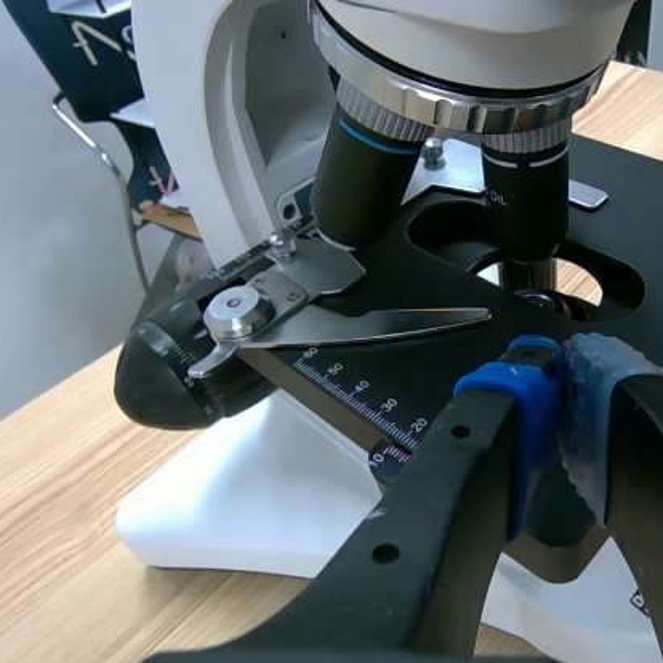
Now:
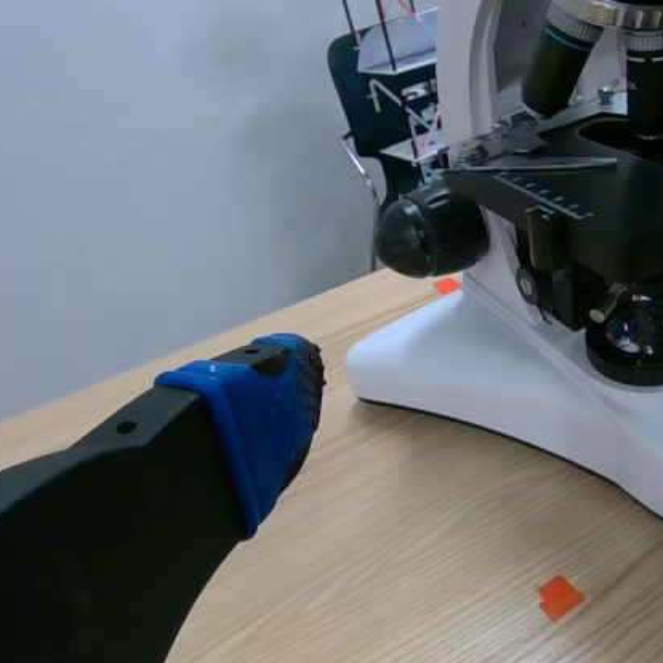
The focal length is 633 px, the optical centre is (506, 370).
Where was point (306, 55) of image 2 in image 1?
out of view
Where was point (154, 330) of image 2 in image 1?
out of view
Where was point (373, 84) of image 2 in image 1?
[78, 27]
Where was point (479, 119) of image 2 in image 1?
[244, 201]
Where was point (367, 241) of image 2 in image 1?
[122, 222]
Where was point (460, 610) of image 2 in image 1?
out of view
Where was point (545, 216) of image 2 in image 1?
[404, 473]
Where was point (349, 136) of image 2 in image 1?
[62, 99]
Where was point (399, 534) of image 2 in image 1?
out of view
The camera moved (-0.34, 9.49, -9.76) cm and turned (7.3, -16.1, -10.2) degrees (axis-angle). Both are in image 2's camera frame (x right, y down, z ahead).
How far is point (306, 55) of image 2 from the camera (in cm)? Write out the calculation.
In image 1: out of view, so can't triangulate
Depth by eye ≈ 131.4 cm
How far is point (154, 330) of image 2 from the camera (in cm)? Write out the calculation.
In image 1: out of view, so can't triangulate
Depth by eye ≈ 133.5 cm
